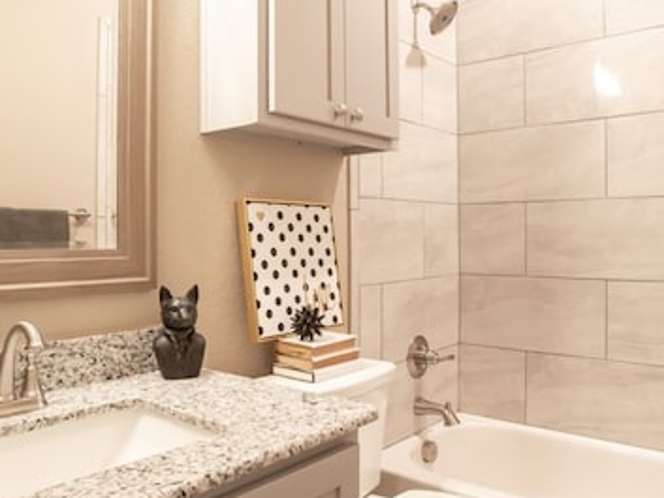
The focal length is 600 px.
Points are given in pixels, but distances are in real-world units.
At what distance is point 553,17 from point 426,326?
52.8 inches

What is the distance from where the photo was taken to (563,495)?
2.34 metres

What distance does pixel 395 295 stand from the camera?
90.9 inches

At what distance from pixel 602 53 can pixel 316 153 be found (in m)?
1.25

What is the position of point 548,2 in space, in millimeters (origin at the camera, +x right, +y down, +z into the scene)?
(863, -993, 2462)

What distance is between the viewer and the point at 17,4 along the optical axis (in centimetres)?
116

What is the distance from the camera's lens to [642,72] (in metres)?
2.27

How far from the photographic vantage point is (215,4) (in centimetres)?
148

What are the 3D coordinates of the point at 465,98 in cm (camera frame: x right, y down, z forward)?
(58, -66, 267)

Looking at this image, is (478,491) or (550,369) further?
(550,369)

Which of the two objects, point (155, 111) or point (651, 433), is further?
point (651, 433)

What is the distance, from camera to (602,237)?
236 centimetres

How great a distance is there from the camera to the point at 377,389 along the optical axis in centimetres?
171

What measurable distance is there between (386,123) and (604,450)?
1.50 meters

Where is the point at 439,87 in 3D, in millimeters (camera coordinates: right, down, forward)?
(450, -691, 2575)

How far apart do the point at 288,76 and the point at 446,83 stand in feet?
4.40

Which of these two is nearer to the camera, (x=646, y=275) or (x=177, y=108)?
(x=177, y=108)

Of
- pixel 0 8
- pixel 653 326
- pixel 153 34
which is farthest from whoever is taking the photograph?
pixel 653 326

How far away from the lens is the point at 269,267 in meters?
1.69

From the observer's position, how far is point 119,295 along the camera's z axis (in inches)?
52.5

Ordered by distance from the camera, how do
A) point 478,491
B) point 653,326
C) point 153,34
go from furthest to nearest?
point 653,326, point 478,491, point 153,34

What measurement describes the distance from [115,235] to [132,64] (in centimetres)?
40

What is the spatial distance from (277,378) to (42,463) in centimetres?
69
